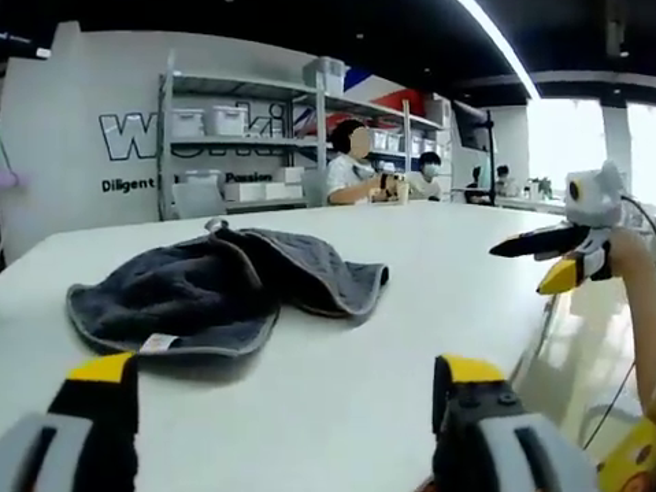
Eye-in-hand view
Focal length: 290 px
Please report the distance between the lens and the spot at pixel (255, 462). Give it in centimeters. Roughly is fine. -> 14 cm, roughly.
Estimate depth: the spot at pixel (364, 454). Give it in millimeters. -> About 154 mm from the camera.
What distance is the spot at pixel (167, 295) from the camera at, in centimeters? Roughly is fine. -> Estimated at 29 cm.
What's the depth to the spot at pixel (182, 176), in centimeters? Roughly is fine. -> I'd say 230 cm.
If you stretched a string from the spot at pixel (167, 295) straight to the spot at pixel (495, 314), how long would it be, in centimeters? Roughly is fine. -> Straight line: 41 cm.
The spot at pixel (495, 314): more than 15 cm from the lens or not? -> Yes.
